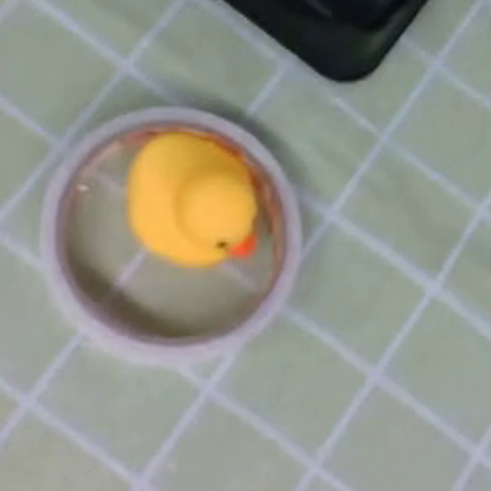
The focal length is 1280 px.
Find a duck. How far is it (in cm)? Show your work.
Location: (190, 188)
Opposite edges: (192, 134), (192, 266)
Apparent span = 266 - 134 = 132 px
Actual span: about 4.7 cm
Depth = focal length * actual span / apparent span = 1280 * 4.7 / 132 = 45.6 cm
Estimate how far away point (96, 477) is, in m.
0.441
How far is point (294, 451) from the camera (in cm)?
45.9
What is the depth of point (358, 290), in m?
0.482
